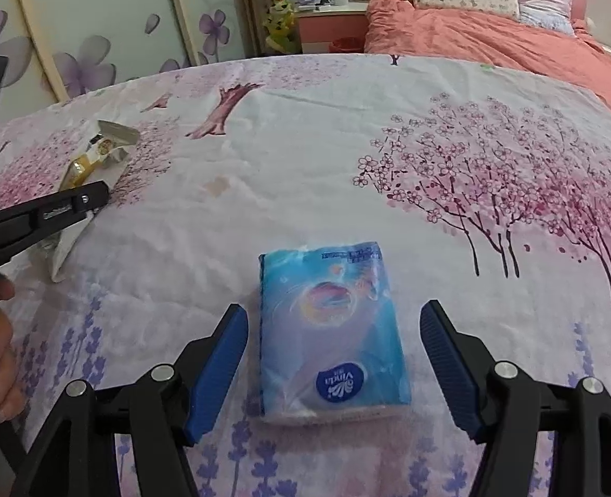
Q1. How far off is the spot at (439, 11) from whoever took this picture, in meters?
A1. 1.230 meters

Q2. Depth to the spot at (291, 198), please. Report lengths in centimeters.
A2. 18.6 centimeters

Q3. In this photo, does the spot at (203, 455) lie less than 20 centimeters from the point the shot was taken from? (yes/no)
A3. yes

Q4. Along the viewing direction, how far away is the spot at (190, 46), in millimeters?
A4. 1283 millimeters

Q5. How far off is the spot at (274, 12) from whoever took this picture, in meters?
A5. 1.600 meters

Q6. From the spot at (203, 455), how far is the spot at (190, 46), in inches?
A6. 65.9 inches

